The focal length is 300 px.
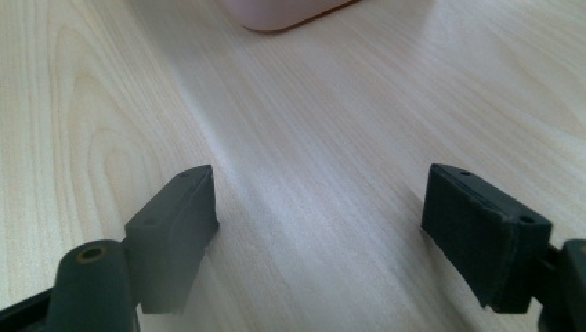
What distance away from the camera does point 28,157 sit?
12.0cm

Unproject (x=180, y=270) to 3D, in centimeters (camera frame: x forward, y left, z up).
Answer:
(6.6, 2.5, -2.3)

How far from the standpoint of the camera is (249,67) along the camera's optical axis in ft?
0.474

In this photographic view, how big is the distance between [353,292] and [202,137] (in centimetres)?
8.2

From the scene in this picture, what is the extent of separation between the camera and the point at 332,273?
98 mm

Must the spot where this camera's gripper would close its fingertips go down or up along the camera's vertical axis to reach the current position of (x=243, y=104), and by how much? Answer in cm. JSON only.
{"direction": "up", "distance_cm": 3.4}

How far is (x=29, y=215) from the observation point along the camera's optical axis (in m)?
0.108

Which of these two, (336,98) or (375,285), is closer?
(375,285)

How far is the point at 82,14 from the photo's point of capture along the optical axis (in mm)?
165

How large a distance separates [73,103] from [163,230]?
11.0 centimetres

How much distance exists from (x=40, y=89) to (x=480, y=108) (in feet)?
0.654

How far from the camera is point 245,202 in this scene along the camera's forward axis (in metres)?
0.110

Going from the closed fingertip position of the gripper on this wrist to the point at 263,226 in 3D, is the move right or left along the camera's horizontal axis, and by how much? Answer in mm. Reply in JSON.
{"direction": "left", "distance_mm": 19}

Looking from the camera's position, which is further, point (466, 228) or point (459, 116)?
point (459, 116)

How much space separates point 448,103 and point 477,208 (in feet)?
0.255

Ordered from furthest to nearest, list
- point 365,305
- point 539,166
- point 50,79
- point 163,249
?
1. point 50,79
2. point 539,166
3. point 365,305
4. point 163,249

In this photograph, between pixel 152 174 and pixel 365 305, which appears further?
pixel 152 174

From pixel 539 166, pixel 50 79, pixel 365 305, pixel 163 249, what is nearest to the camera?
pixel 163 249

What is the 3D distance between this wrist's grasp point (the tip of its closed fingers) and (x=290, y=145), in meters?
0.020

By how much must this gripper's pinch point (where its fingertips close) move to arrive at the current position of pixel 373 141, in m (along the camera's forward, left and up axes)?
(0.010, -0.024, 0.016)

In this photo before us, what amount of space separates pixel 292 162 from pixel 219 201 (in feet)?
0.103

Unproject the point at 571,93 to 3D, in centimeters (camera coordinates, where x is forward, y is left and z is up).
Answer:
(13.3, -12.5, 3.2)

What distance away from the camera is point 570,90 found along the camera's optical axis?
0.134m

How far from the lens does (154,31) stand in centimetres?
15.8

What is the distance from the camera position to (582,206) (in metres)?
0.107

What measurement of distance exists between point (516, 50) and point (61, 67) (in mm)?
224

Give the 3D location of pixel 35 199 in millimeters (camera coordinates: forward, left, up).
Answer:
(111, 96, -13)
